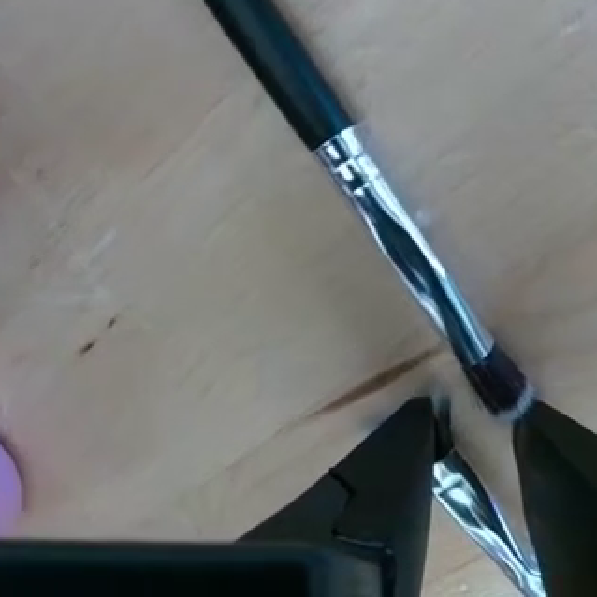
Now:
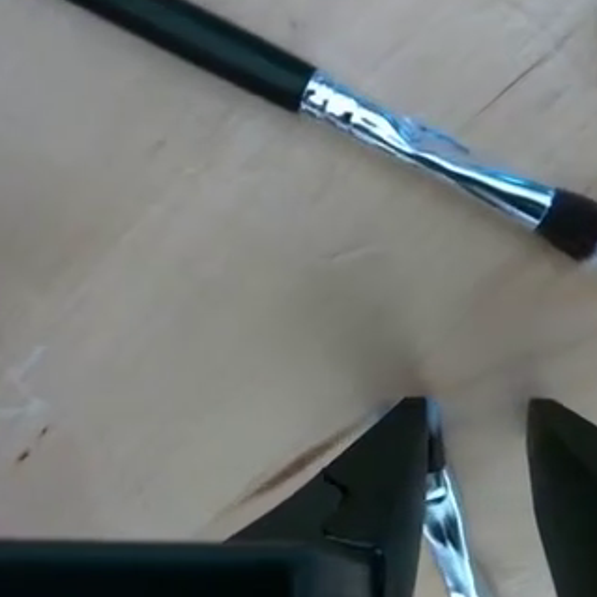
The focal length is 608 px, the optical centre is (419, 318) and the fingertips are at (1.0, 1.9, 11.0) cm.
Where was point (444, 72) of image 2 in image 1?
out of view
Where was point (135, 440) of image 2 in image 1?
[207, 344]
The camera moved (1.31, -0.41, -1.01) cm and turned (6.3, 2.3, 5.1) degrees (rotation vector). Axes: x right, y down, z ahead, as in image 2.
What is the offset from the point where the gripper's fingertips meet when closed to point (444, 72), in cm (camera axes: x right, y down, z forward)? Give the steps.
Match in image 1: out of view, so can't triangulate
Estimated depth ≈ 9.6 cm
Right of the camera = (x - centre x) × depth / focal length = (444 - 419) × 9.6 / 608 = 0.4 cm
Down from the camera = (y - centre y) × depth / focal length = (72 - 318) × 9.6 / 608 = -3.9 cm
Offset = (right, down, depth) - fingertips = (0.4, -3.9, 9.6) - (1.0, 1.9, 11.0) = (-0.6, -5.8, -1.4) cm
Between the fingers? no
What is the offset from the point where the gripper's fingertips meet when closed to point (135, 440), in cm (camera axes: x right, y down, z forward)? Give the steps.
Match in image 1: (207, 344)
Lens distortion: small
Without the rotation = (207, 344) rotated by (-6.3, -2.3, -5.1) degrees = (183, 433)
Disparity in x = 183 - 135 = 48 px
Pixels from centre = 183 - 419 = -236 px
Depth = (focal length × move right - pixels from centre × move ahead) / disparity = (608 × 1.31 - (-236) × (-1.01)) / 48 = (796.48 - 238.36) / 48 = 558.12 / 48 = 11.6 cm
Right of the camera = (x - centre x) × depth / focal length = (135 - 419) × 11.6 / 608 = -5.4 cm
Down from the camera = (y - centre y) × depth / focal length = (440 - 318) × 11.6 / 608 = 2.3 cm
Offset = (right, down, depth) - fingertips = (-5.4, 2.3, 11.6) - (1.0, 1.9, 11.0) = (-6.4, 0.4, 0.6) cm
Between the fingers? no
